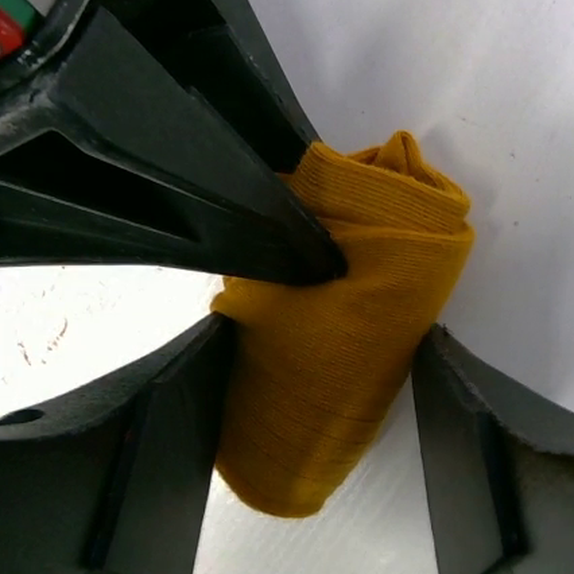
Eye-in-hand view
Q: To get my fingers lined up with the mustard sock, which way and how far do I move sideways in metres?
A: right by 0.002
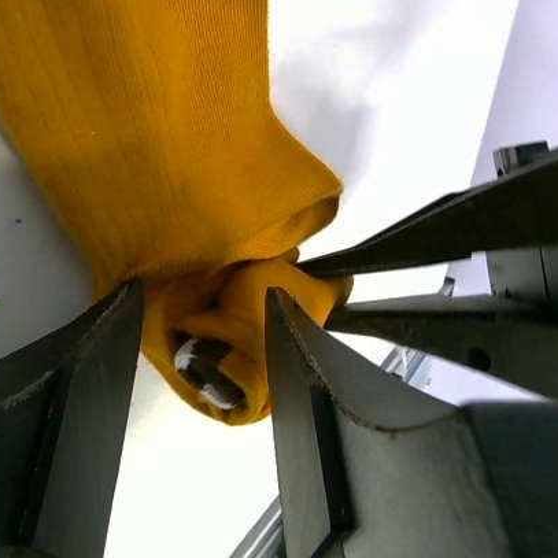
Q: To get my fingers lined up with the mustard sock, which way and how far do I move sideways in metres?
A: left by 0.019
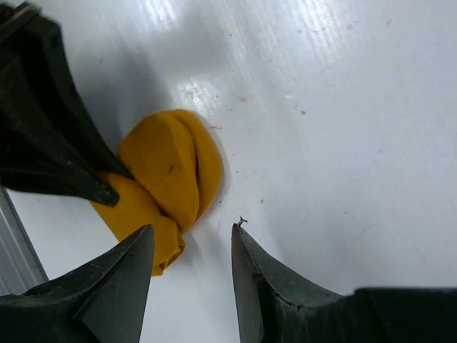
Q: To get my fingers lined up with the mustard sock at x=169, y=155, which way and how far do I move sideways in metres?
A: left by 0.020
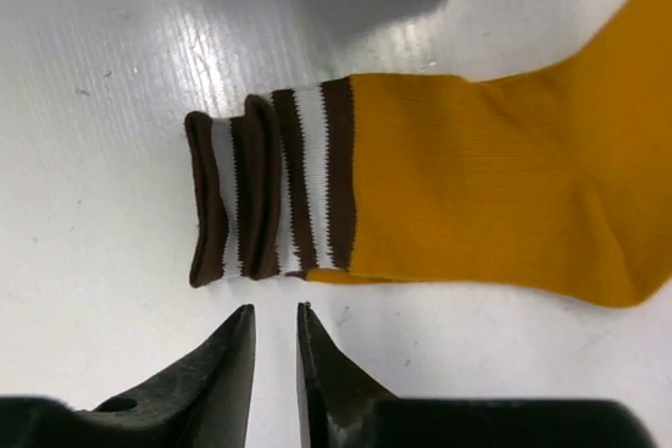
Q: To get my fingers lined up with the sock at x=529, y=181, which way and how far do I move sideways in metres?
A: right by 0.096
